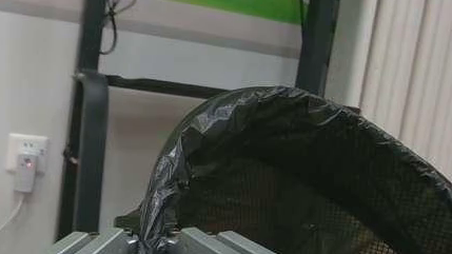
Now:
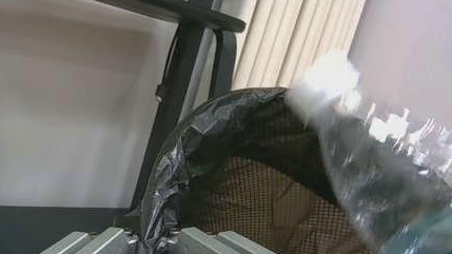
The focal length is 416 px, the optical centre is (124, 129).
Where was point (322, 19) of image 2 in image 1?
[436, 86]
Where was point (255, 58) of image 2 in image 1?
hidden
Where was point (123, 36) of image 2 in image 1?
hidden
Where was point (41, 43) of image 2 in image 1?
[165, 141]
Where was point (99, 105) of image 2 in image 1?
hidden
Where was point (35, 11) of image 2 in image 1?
[158, 114]
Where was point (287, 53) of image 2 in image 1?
[402, 123]
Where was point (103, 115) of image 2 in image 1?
hidden
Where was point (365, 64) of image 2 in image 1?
out of view
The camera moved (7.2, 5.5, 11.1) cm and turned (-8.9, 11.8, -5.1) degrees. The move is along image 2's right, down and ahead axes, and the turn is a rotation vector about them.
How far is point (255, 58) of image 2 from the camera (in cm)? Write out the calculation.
Same point in image 1: hidden, so can't triangulate
Estimated depth: about 94.8 cm
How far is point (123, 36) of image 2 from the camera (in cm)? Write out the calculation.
Same point in image 1: hidden, so can't triangulate
Estimated depth: about 96.1 cm
